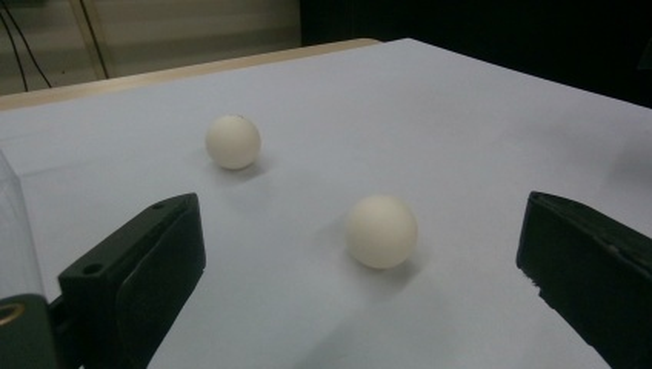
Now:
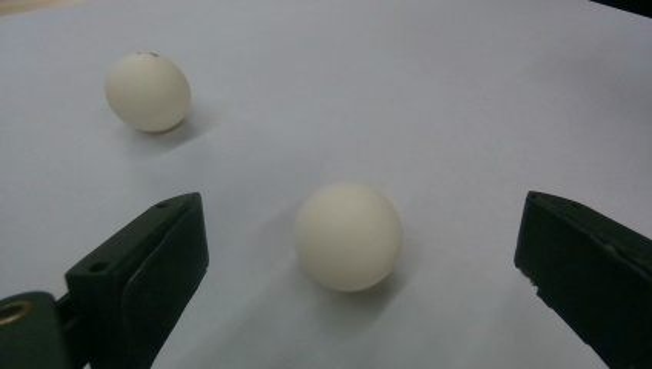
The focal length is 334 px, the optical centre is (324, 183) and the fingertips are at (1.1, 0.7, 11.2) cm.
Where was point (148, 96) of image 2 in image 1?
[235, 142]
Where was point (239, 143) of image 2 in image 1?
[295, 178]
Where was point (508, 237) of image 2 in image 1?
[508, 246]
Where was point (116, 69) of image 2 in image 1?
[213, 125]
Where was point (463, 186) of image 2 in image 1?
[468, 210]
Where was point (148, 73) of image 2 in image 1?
[234, 127]
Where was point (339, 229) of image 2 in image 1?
[376, 220]
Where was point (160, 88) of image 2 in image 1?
[240, 138]
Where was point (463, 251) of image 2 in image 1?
[467, 252]
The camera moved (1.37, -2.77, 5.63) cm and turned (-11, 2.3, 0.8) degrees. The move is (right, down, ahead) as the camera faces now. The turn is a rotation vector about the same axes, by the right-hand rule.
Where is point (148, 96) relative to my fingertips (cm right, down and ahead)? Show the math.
In image 1: (235, 142)
Lens distortion: small
With the camera's turn undone = (235, 142) rotated by (11, -2.3, -0.8) degrees = (215, 75)
Parallax in x = 215 - 148 = 67 px
Pixels from centre = 215 - 324 = -109 px
Depth = (focal length × move right - pixels from centre × move ahead) / parallax = (334 × 1.37 - (-109) × 5.63) / 67 = (457.58 - (-613.67)) / 67 = 1071.25 / 67 = 16.0 cm
Right of the camera = (x - centre x) × depth / focal length = (148 - 324) × 16.0 / 334 = -8.4 cm
Down from the camera = (y - centre y) × depth / focal length = (96 - 183) × 16.0 / 334 = -4.2 cm
Offset = (right, down, depth) - fingertips = (-8.4, -4.2, 16.0) - (1.1, 0.7, 11.2) = (-9.5, -4.9, 4.8) cm
Would closing now pinch that exact spot? no
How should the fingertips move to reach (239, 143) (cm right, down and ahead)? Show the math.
In image 1: (295, 178)
Lens distortion: small
With the camera's turn undone = (295, 178) rotated by (11, -2.3, -0.8) degrees = (280, 113)
Parallax in x = 280 - 239 = 41 px
Pixels from centre = 280 - 324 = -44 px
Depth = (focal length × move right - pixels from centre × move ahead) / parallax = (334 × 1.37 - (-44) × 5.63) / 41 = (457.58 - (-247.72)) / 41 = 705.3 / 41 = 17.2 cm
Right of the camera = (x - centre x) × depth / focal length = (239 - 324) × 17.2 / 334 = -4.4 cm
Down from the camera = (y - centre y) × depth / focal length = (143 - 183) × 17.2 / 334 = -2.1 cm
Offset = (right, down, depth) - fingertips = (-4.4, -2.1, 17.2) - (1.1, 0.7, 11.2) = (-5.5, -2.8, 6.0) cm
Would closing now pinch that exact spot? no
